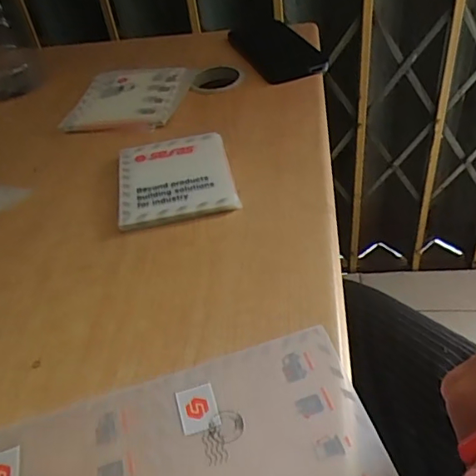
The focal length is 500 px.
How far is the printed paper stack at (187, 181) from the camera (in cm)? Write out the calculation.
Opposite edges: (118, 190), (230, 170)
Actual span ≈ 10.0 cm
Span in the image = √((230 − 118)² + (190 − 170)²) = 114 px
Depth = focal length × actual span ÷ span in the image = 500 × 10.0 ÷ 114 = 43.9 cm
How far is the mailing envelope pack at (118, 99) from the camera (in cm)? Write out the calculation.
Opposite edges: (59, 127), (194, 72)
Actual span ≈ 16.1 cm
Span in the image = √((194 − 59)² + (127 − 72)²) = 146 px
Depth = focal length × actual span ÷ span in the image = 500 × 16.1 ÷ 146 = 55.1 cm
